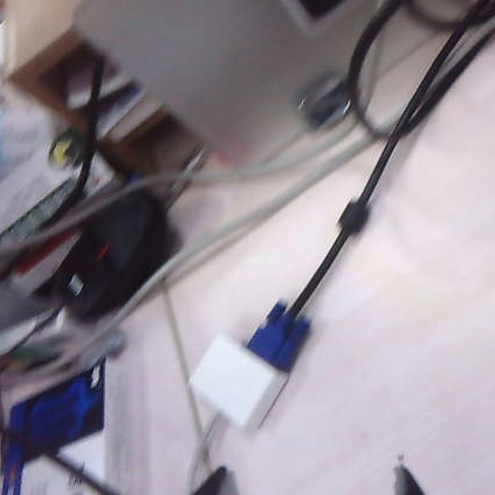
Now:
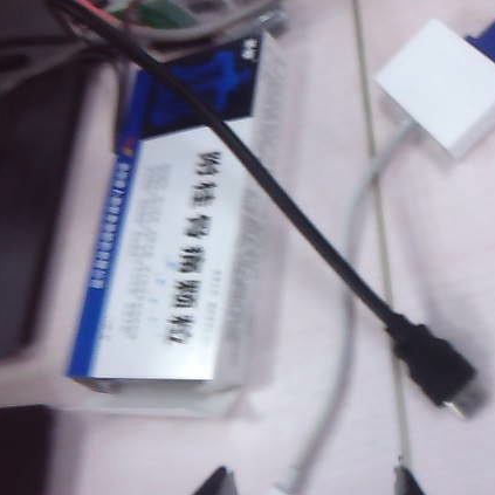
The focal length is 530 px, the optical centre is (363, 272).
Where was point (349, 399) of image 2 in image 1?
out of view
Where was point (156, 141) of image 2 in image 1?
[34, 462]
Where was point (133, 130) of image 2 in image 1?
[15, 457]
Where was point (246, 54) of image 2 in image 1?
[94, 377]
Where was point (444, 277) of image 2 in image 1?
out of view
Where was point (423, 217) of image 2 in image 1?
[242, 478]
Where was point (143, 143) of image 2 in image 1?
[24, 467]
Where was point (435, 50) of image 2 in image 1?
[225, 355]
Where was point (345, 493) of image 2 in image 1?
out of view
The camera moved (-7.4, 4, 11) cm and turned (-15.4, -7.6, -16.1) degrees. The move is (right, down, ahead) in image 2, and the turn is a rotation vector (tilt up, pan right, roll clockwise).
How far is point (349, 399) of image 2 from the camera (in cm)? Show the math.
In image 1: out of view, so can't triangulate
Depth by eye ≈ 22.4 cm
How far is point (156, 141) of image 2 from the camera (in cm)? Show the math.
In image 1: (34, 462)
Lens distortion: small
Without the rotation = (34, 462) rotated by (15.4, 7.6, 16.1) degrees = (117, 228)
Shift in y = 228 − 141 = 87 px
Pixels from centre = 228 − 272 = -44 px
Depth = (focal length × move down − pixels from centre × move ahead) ÷ shift = (530 × 4 − (-44) × 11) ÷ 87 = (2120 − (-484)) ÷ 87 = 2604 ÷ 87 = 29.9 cm
